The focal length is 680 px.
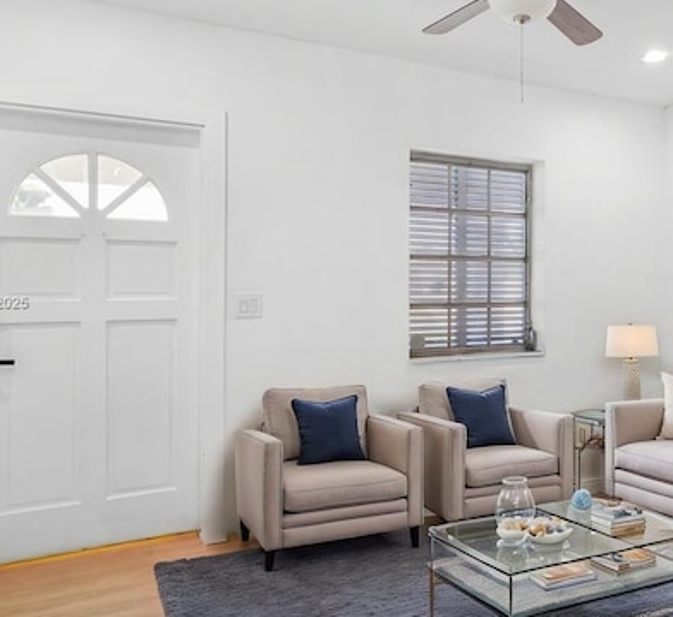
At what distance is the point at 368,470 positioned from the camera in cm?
343

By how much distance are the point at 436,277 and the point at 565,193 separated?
1.17 metres

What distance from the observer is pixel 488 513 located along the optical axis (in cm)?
367

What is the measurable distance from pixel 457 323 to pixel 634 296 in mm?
1495

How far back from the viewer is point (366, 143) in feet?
13.6

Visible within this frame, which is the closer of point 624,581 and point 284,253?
point 624,581

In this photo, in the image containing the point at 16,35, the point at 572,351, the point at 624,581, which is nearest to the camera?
the point at 624,581

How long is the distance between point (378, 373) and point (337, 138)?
4.74 feet

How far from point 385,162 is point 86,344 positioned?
6.69 ft

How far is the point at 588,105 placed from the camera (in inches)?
191

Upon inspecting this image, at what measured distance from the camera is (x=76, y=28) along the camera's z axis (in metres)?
3.41

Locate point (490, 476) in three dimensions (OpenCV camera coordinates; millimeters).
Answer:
(839, 915, 3668)

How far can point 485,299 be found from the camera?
468cm

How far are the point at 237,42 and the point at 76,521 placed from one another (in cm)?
271

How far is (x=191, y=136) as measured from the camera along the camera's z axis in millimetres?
3745

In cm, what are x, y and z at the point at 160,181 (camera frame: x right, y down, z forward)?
(-95, -69, 369)

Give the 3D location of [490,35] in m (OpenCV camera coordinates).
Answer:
(0.91, -1.61, 3.95)

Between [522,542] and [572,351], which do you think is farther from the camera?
[572,351]

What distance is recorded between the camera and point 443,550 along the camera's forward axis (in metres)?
3.49

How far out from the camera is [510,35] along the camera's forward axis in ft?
13.0

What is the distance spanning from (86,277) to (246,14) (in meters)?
1.63

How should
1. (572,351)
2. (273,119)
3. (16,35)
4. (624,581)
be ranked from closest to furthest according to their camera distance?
(624,581)
(16,35)
(273,119)
(572,351)

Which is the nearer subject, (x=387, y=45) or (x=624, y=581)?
(x=624, y=581)
